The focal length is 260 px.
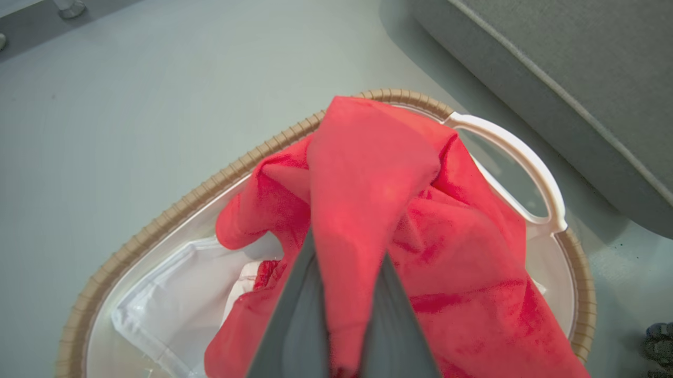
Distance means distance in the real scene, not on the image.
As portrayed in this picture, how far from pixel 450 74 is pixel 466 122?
0.972 feet

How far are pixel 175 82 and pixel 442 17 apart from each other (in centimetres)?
36.9

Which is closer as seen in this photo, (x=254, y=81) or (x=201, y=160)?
(x=201, y=160)

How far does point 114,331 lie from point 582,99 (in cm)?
44.6

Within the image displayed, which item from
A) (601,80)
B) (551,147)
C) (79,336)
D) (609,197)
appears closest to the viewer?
(79,336)

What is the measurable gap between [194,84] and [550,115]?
463 mm

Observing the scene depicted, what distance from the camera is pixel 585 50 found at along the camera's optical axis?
232 millimetres

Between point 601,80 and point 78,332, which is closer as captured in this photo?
point 78,332

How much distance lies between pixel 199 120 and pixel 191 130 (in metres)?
0.02

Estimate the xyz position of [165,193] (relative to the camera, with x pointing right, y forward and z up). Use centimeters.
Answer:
(-20.4, 29.7, -1.6)

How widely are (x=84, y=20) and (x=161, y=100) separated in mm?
204

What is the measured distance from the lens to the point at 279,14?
0.42 m

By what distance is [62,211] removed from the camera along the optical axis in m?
0.27

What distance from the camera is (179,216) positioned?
0.16m

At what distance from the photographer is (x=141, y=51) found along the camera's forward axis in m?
0.36

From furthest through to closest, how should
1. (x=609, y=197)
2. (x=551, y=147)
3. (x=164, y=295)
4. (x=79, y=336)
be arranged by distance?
(x=551, y=147)
(x=609, y=197)
(x=164, y=295)
(x=79, y=336)

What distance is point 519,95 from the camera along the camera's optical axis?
0.31 meters

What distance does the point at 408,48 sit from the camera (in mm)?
436

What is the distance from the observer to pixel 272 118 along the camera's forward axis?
352 mm

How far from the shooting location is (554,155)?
39.1 centimetres

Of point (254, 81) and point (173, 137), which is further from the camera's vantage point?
point (254, 81)

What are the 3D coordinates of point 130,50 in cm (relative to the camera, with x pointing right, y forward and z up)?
(-30.2, 35.5, 19.0)

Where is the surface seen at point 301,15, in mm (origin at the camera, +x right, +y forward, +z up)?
(-61, 425, 279)
